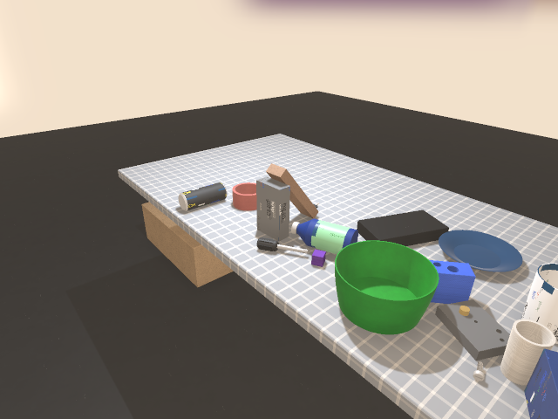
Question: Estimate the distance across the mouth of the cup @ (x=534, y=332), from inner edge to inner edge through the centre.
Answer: About 5 centimetres

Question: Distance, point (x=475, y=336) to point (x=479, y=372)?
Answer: About 7 centimetres

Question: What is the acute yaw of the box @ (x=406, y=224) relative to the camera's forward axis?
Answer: About 71°

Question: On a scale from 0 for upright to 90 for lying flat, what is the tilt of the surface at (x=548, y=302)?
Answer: About 2°

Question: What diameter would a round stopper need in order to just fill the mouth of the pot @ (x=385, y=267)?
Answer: About 18 centimetres

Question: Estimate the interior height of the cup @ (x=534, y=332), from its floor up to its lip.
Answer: About 8 centimetres

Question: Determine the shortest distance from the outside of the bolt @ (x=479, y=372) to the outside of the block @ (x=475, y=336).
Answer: About 1 centimetre

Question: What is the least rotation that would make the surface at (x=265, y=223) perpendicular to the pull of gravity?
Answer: About 90°

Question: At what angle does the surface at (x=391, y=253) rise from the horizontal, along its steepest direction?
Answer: About 83°

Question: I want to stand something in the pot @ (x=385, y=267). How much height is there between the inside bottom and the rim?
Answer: About 8 centimetres

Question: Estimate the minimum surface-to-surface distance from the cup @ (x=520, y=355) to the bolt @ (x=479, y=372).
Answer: About 3 centimetres

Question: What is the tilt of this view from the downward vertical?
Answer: About 63°

